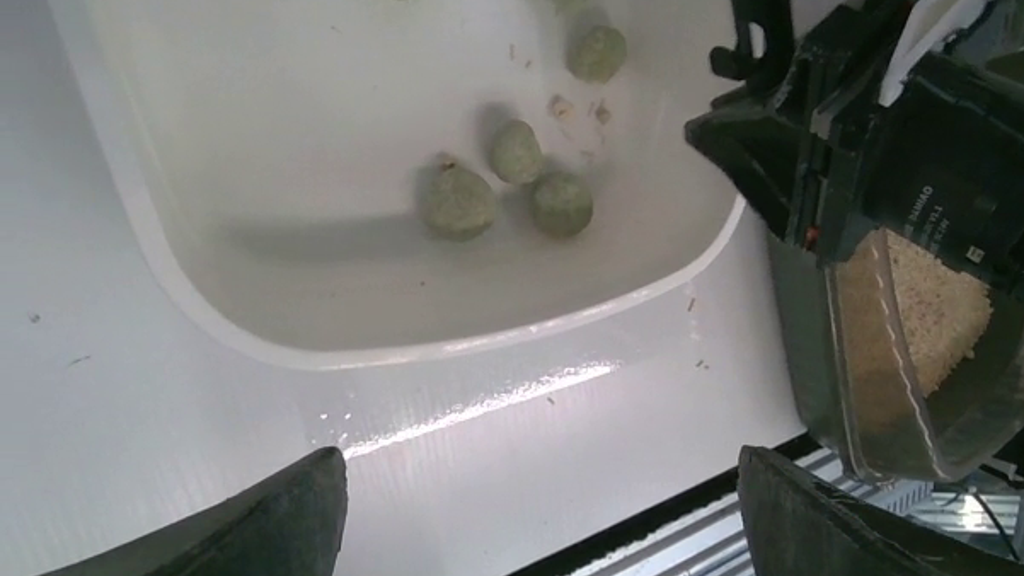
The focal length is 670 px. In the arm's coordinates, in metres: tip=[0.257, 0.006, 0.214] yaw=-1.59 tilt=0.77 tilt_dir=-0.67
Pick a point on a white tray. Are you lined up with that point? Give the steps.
White tray: pixel (275, 108)
Spot straight below the gripper: (374, 350)
Error right in the picture ≈ -0.014 m
Error up in the picture ≈ 0.093 m
Picture right, in the arm's axes = (cos(yaw), sin(yaw)) = (cos(-1.59), sin(-1.59)) = (-0.019, -1.000)
Picture up, in the arm's axes = (-sin(yaw), cos(yaw)) = (1.000, -0.019)
Move = error right × picture right + error up × picture up = -0.014 × (-0.019, -1.000) + 0.093 × (1.000, -0.019) = (0.093, 0.012) m
Target = tip + move = (0.257, 0.006) + (0.093, 0.012) = (0.350, 0.018) m
Distance to move = √(0.093² + 0.012²) = 0.094 m
Lined up (within 0.02 m)? 0.094 ≥ 0.02, so no
